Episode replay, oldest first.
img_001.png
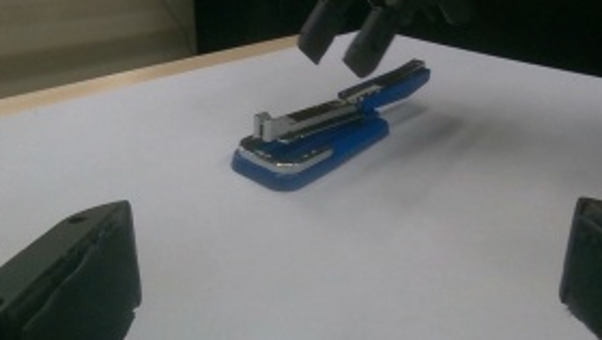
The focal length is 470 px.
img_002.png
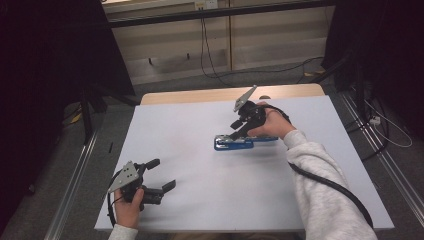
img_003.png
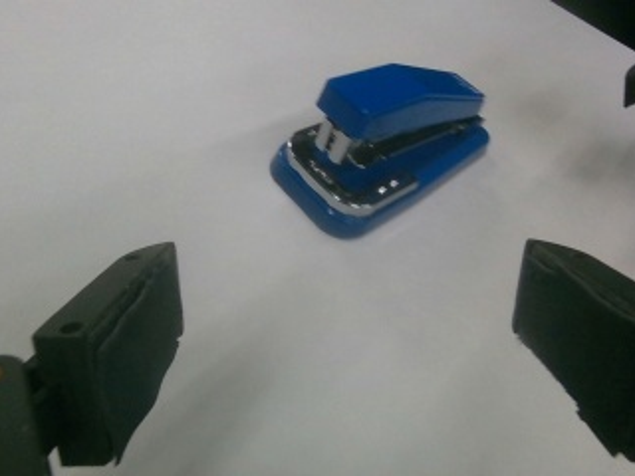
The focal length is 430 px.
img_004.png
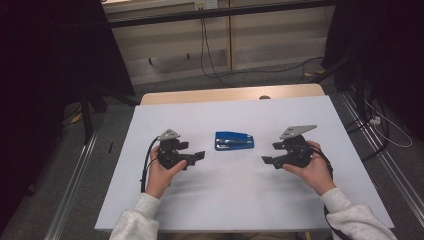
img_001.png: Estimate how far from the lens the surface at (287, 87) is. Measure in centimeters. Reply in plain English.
Approximately 47.0 centimetres.

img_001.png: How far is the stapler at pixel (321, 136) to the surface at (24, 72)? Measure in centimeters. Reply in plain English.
They're about 156.1 centimetres apart.

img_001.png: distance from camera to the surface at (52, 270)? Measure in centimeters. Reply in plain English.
Roughly 6.7 centimetres.

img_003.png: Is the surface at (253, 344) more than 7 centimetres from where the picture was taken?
yes

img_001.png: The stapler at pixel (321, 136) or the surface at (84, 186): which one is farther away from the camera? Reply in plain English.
The stapler at pixel (321, 136) is the more distant one.

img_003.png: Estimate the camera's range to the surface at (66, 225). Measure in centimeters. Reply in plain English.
The surface at (66, 225) sits about 15.6 centimetres away.

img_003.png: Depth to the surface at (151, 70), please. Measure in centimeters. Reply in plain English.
Its depth is about 22.4 centimetres.

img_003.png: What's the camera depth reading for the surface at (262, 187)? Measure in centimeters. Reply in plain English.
Maybe 19.4 centimetres.

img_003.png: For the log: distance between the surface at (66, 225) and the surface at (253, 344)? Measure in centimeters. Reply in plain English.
Roughly 8.3 centimetres in a straight line.

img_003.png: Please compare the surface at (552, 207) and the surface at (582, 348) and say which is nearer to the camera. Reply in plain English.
The closer one is the surface at (582, 348).

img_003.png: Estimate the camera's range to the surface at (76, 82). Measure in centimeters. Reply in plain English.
Its depth is about 20.4 centimetres.

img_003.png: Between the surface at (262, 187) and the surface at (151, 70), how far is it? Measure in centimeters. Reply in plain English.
About 9.6 centimetres apart.

